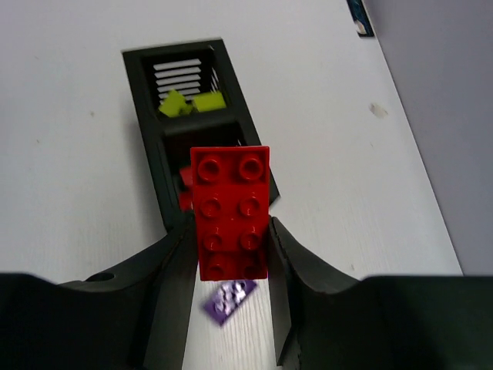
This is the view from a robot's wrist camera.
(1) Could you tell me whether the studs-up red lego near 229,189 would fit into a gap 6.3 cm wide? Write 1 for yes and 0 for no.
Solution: 1
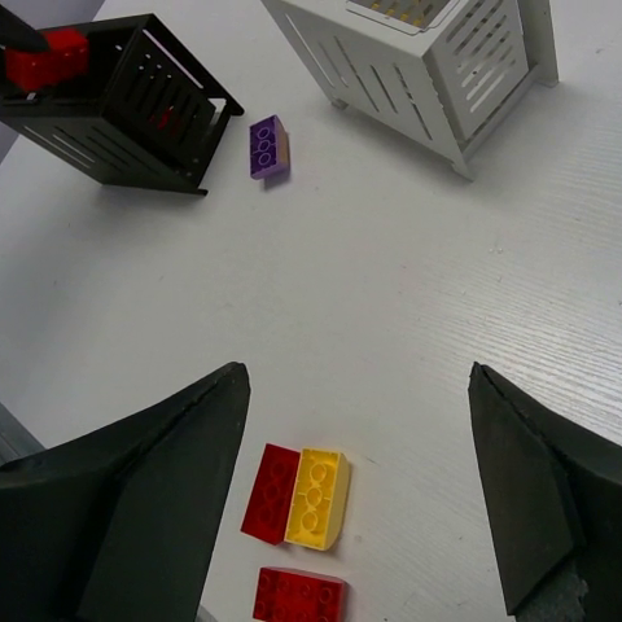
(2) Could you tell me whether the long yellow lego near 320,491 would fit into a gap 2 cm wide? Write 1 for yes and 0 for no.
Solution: 0
